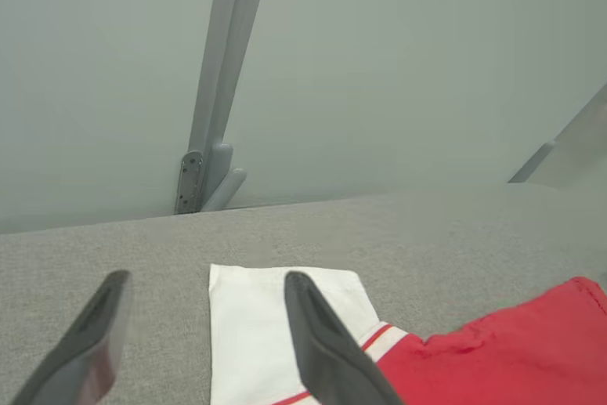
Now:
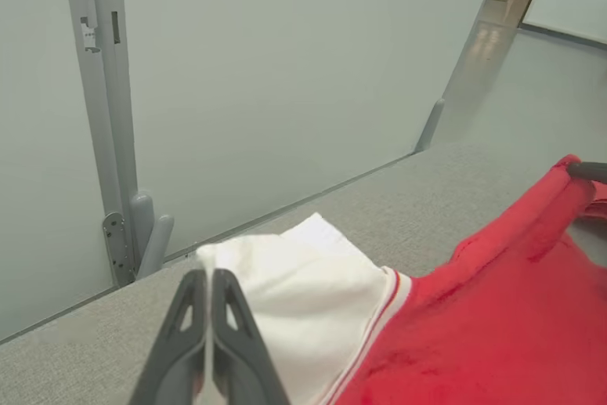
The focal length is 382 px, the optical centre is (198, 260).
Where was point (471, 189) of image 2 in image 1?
[545, 232]
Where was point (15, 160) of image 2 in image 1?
[126, 77]
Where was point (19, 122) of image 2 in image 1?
[142, 43]
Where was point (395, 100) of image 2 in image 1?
[504, 125]
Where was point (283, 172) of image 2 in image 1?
[365, 164]
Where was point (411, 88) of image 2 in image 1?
[525, 118]
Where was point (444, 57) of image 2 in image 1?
[572, 96]
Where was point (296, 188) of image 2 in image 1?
[371, 183]
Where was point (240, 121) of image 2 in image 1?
[341, 100]
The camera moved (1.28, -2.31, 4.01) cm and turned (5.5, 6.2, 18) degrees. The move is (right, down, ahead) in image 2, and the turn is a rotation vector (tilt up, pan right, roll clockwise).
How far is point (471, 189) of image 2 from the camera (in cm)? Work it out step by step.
Same point in image 1: (545, 232)
Lens distortion: too large to triangulate
Estimated depth ≈ 47.8 cm
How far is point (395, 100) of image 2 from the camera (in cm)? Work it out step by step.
Same point in image 1: (504, 125)
Lens distortion: too large to triangulate
Estimated depth ≈ 83.0 cm
